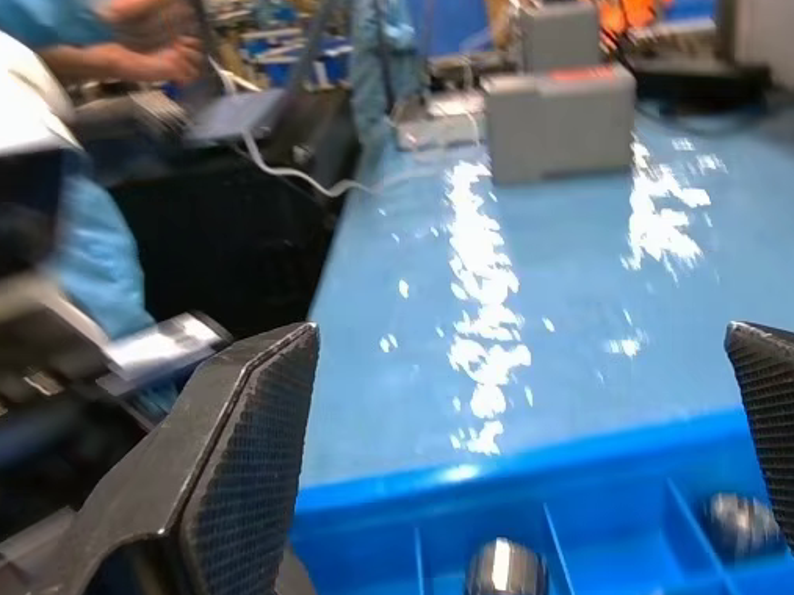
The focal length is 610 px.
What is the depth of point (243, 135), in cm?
70.9
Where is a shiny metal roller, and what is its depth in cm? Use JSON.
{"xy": [506, 578], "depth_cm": 22.5}
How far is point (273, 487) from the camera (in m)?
0.078
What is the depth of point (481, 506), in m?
0.250
